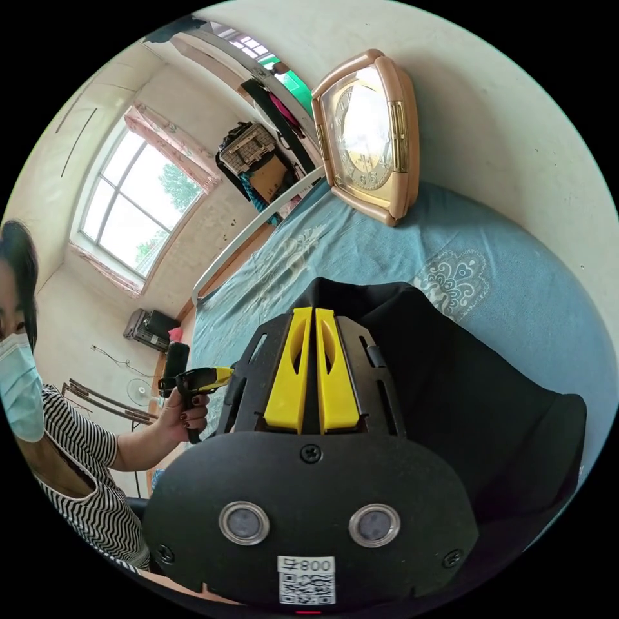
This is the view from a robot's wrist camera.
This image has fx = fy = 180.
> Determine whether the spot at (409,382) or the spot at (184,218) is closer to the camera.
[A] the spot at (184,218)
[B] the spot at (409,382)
[B] the spot at (409,382)
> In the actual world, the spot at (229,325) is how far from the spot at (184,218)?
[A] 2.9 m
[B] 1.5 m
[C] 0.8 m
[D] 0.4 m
[A] 2.9 m
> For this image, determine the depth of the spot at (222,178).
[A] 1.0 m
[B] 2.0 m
[B] 2.0 m
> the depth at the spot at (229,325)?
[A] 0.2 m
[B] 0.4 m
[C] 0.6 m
[C] 0.6 m
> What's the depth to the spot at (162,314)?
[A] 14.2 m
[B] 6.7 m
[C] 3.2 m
[C] 3.2 m
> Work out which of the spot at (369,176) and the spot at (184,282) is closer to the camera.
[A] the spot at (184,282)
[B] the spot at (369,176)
[B] the spot at (369,176)
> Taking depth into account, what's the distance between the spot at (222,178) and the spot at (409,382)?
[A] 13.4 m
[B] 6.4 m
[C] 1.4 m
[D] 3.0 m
[D] 3.0 m
